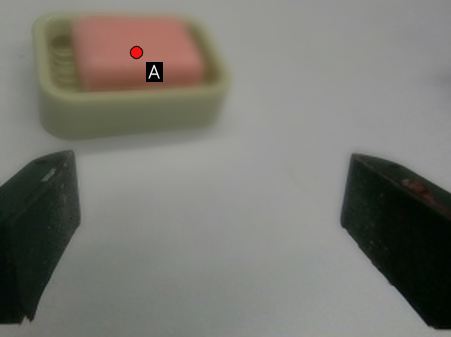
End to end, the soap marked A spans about 76 mm.
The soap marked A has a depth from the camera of 200 mm.
